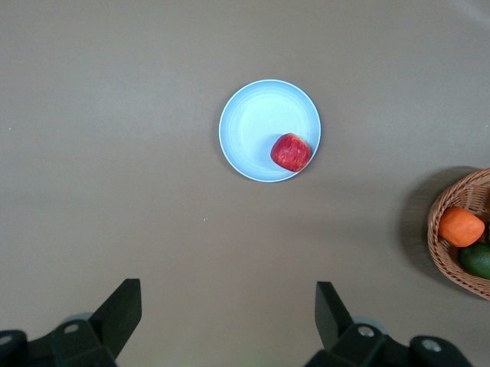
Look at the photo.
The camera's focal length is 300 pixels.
how far is the apple off the gripper line vertically in the hand cam
No need to be exact.
Answer: You need 9 cm up.
how far forward along the approach axis is the apple relative to the finger tips
No need to be exact.
Answer: Looks like 40 cm.
quick check: the apple left or right of the tool tip
Answer: Right for the apple.
